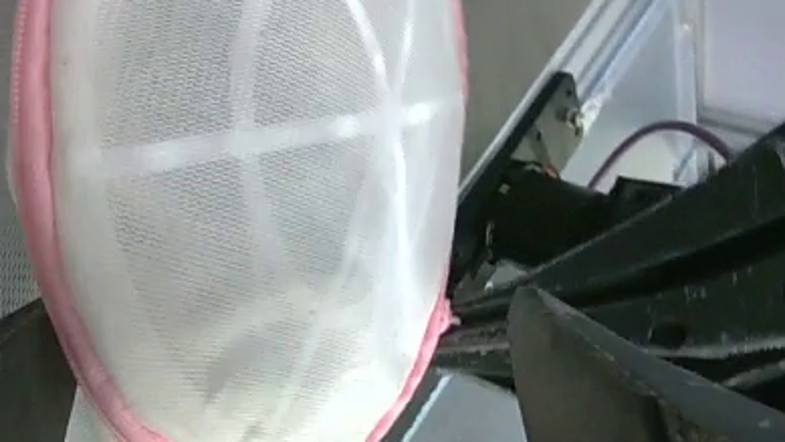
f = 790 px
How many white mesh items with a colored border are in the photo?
Just one.

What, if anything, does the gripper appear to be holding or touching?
It appears to be at a white mesh item with colored edging, which sits between its dark fingers.

am I lined up on the bag at <239, 128> to within 0.017 m
no

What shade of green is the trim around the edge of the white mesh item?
It's not green; it's pink.

Project the fingertip-to-bag at <239, 128> vector onto the approach axis: how long is it?
about 0.013 m

